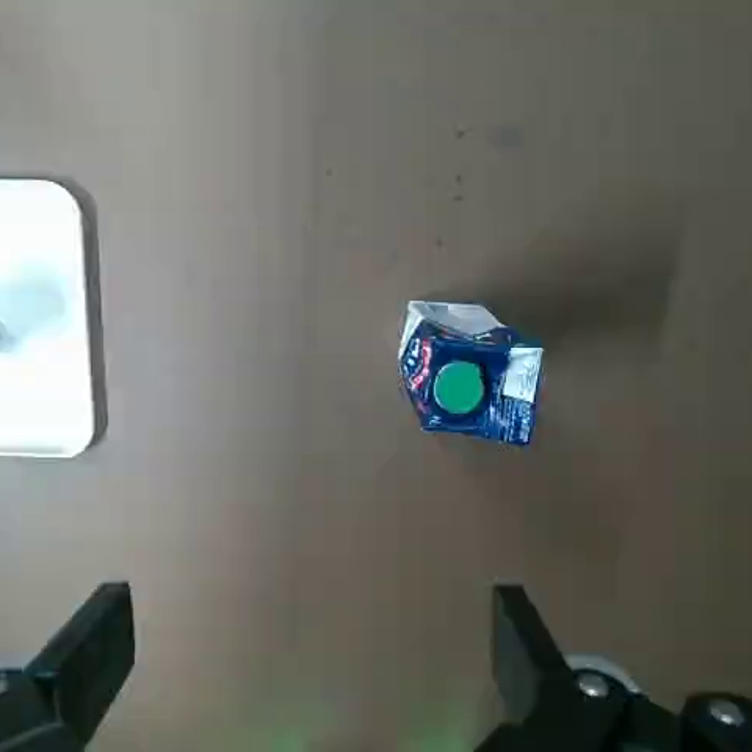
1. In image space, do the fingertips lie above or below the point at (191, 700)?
Above.
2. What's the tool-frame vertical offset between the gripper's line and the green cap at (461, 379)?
2.6 centimeters up.
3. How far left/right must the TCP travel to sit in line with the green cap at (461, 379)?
8.0 centimeters right.
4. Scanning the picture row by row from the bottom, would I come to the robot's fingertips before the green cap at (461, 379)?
Yes.
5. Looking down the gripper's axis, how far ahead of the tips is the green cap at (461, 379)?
24.5 centimeters.
